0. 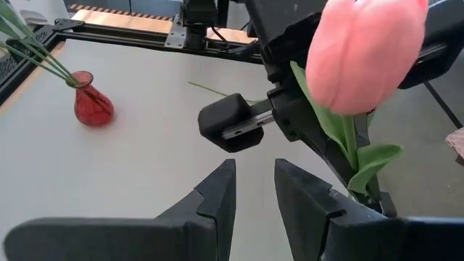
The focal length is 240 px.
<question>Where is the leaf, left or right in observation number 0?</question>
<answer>Right.</answer>
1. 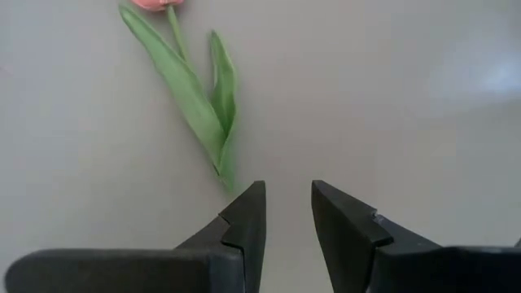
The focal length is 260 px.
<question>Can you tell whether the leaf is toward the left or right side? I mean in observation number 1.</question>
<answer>Left.</answer>
